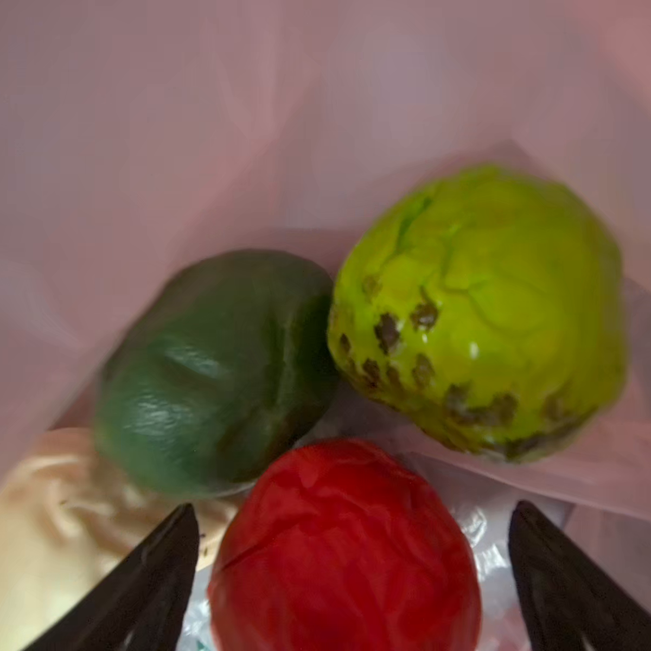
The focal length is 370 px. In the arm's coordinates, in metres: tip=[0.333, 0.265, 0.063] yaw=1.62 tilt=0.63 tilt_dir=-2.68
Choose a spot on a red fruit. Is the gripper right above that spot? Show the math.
Red fruit: at (342, 557)
Spot straight below the gripper: (345, 524)
Gap right in the picture ≈ 0.003 m
Gap up in the picture ≈ 0.000 m
Picture right, in the arm's axes = (cos(yaw), sin(yaw)) = (cos(1.62), sin(1.62)) = (-0.049, 0.999)
Picture up, in the arm's axes = (-sin(yaw), cos(yaw)) = (-0.999, -0.049)
Move = gap right × picture right + gap up × picture up = 0.003 × (-0.049, 0.999) + 0.000 × (-0.999, -0.049) = (0.000, 0.003) m
Target = tip + move = (0.333, 0.265) + (0.000, 0.003) = (0.333, 0.268) m
Distance to move = √(0.000² + 0.003²) = 0.003 m
Lined up (within 0.02 m)? 0.003 < 0.02, so yes
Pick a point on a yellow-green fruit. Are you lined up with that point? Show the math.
Yellow-green fruit: at (476, 315)
Spot straight below the gripper: (345, 524)
Gap right in the picture ≈ 0.032 m
Gap up in the picture ≈ 0.048 m
Picture right, in the arm's axes = (cos(yaw), sin(yaw)) = (cos(1.62), sin(1.62)) = (-0.049, 0.999)
Picture up, in the arm's axes = (-sin(yaw), cos(yaw)) = (-0.999, -0.049)
Move = gap right × picture right + gap up × picture up = 0.032 × (-0.049, 0.999) + 0.048 × (-0.999, -0.049) = (-0.050, 0.030) m
Target = tip + move = (0.333, 0.265) + (-0.050, 0.030) = (0.283, 0.295) m
Distance to move = √((-0.050)² + 0.030²) = 0.058 m
Lined up (within 0.02 m)? 0.058 ≥ 0.02, so no
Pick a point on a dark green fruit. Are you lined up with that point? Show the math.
Dark green fruit: at (217, 372)
Spot straight below the gripper: (345, 524)
Gap right in the picture ≈ -0.031 m
Gap up in the picture ≈ 0.037 m
Picture right, in the arm's axes = (cos(yaw), sin(yaw)) = (cos(1.62), sin(1.62)) = (-0.049, 0.999)
Picture up, in the arm's axes = (-sin(yaw), cos(yaw)) = (-0.999, -0.049)
Move = gap right × picture right + gap up × picture up = -0.031 × (-0.049, 0.999) + 0.037 × (-0.999, -0.049) = (-0.035, -0.033) m
Target = tip + move = (0.333, 0.265) + (-0.035, -0.033) = (0.298, 0.232) m
Distance to move = √((-0.035)² + (-0.033)²) = 0.048 m
Lined up (within 0.02 m)? 0.048 ≥ 0.02, so no
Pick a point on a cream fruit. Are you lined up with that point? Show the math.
Cream fruit: at (20, 536)
Spot straight below the gripper: (345, 524)
Gap right in the picture ≈ -0.091 m
Gap up in the picture ≈ -0.007 m
Picture right, in the arm's axes = (cos(yaw), sin(yaw)) = (cos(1.62), sin(1.62)) = (-0.049, 0.999)
Picture up, in the arm's axes = (-sin(yaw), cos(yaw)) = (-0.999, -0.049)
Move = gap right × picture right + gap up × picture up = -0.091 × (-0.049, 0.999) + (-0.007) × (-0.999, -0.049) = (0.011, -0.091) m
Target = tip + move = (0.333, 0.265) + (0.011, -0.091) = (0.344, 0.174) m
Distance to move = √(0.011² + (-0.091)²) = 0.092 m
Lined up (within 0.02 m)? 0.092 ≥ 0.02, so no
